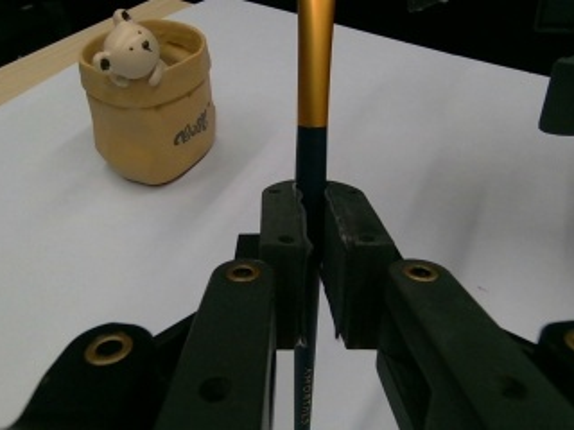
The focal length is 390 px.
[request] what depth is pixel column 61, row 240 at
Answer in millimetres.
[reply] 229 millimetres
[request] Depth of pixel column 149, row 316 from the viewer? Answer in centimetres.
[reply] 20.0 centimetres
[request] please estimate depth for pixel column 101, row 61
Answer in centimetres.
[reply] 18.6 centimetres
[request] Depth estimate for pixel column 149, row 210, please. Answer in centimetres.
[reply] 24.8 centimetres
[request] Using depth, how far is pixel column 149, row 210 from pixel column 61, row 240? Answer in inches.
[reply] 2.1 inches
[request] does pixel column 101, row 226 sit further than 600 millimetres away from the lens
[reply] No
